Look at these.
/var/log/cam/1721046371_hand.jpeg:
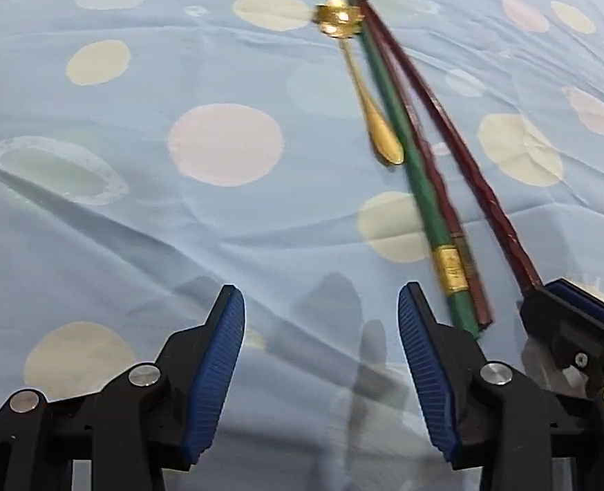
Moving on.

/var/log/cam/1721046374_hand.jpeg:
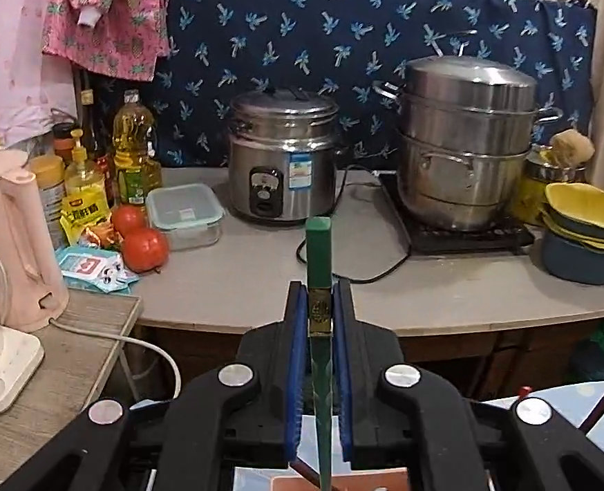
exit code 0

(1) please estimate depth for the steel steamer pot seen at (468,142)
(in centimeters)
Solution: 71.1 cm
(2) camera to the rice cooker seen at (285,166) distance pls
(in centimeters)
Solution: 83.1 cm
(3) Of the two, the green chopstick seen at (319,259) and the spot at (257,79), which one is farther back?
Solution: the spot at (257,79)
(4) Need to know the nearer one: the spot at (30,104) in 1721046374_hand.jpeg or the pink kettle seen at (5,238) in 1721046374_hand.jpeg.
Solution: the pink kettle seen at (5,238) in 1721046374_hand.jpeg
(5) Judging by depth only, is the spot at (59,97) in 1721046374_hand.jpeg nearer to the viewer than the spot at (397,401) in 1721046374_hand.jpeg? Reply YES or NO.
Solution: NO
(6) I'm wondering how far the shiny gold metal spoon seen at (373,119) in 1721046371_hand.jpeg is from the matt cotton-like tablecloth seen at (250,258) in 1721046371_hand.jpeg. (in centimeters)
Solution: 9.0 cm
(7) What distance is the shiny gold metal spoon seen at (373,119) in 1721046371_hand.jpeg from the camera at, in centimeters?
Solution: 19.1 cm
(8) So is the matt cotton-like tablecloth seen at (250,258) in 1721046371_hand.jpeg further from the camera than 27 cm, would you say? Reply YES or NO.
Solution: NO
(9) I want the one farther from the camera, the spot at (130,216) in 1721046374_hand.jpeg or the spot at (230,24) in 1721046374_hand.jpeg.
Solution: the spot at (230,24) in 1721046374_hand.jpeg
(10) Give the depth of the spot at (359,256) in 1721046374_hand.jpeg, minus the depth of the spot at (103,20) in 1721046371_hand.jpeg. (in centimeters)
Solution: 62.6 cm
